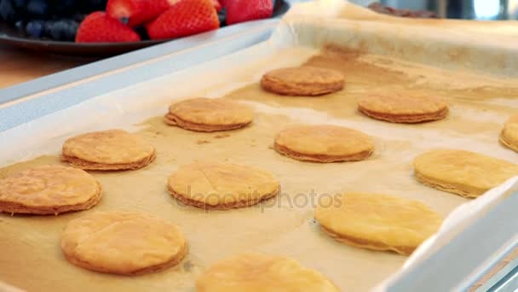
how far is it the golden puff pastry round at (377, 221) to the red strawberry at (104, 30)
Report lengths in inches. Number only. 12.9
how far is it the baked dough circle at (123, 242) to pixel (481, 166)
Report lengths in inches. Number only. 8.1
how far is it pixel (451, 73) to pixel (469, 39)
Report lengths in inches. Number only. 1.1
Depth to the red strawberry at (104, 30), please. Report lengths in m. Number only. 0.776
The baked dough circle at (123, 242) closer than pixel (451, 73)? Yes
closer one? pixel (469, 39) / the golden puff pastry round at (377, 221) golden puff pastry round at (377, 221)
